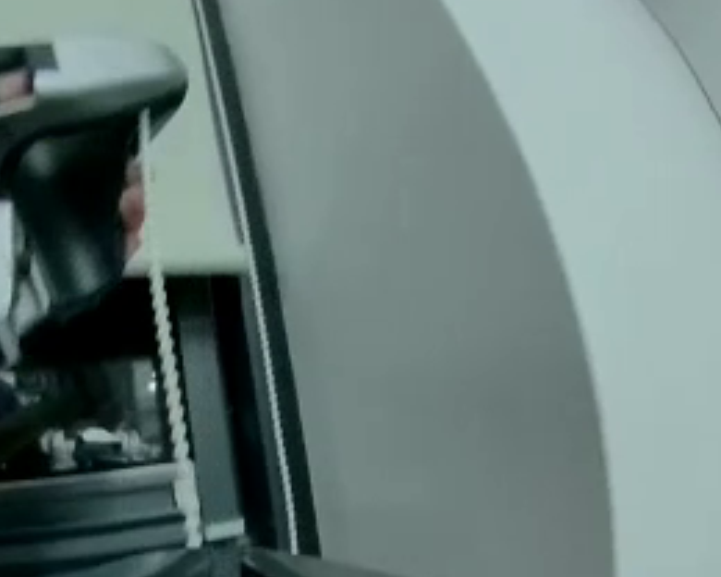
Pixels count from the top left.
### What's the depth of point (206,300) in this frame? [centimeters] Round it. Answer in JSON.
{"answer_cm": 35}

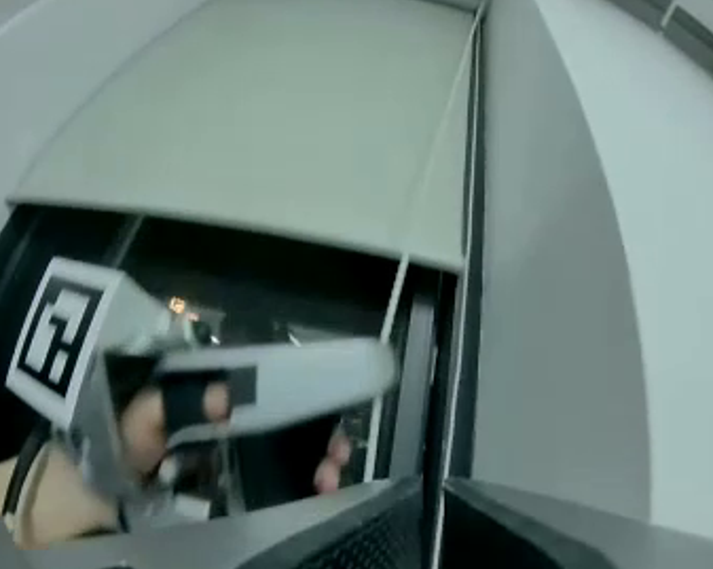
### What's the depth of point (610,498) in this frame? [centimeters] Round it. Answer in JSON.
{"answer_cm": 11}

